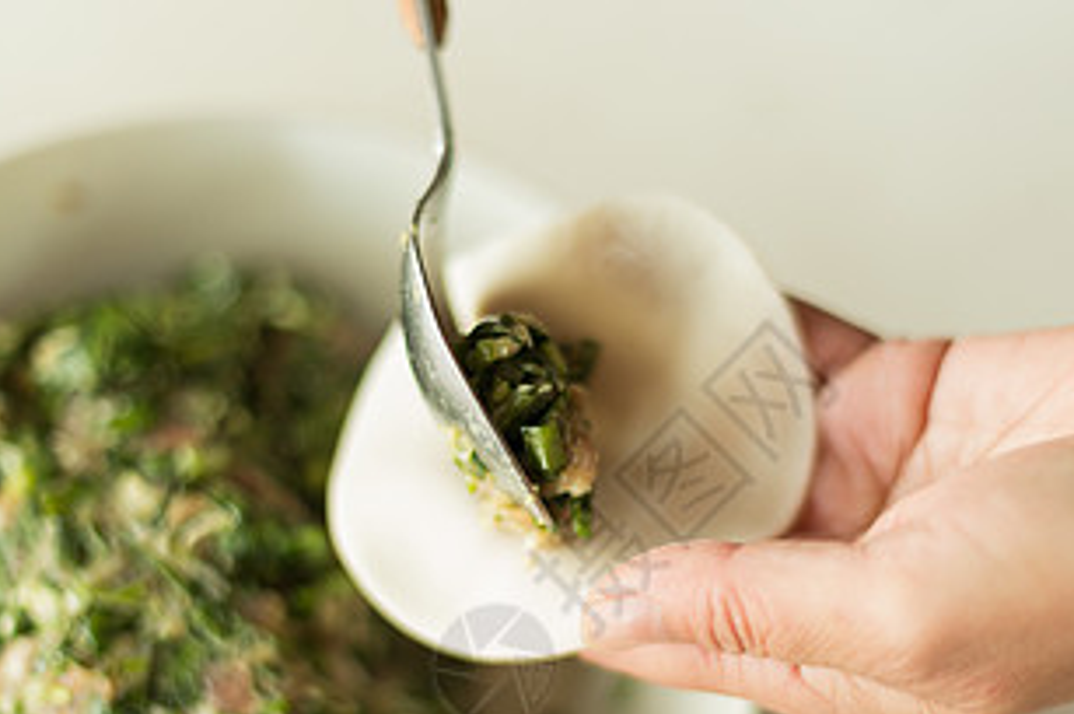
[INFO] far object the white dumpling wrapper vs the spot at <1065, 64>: the spot at <1065, 64>
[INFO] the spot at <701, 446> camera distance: 446 mm
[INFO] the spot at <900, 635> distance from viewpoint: 380 mm
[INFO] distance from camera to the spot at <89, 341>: 496 mm
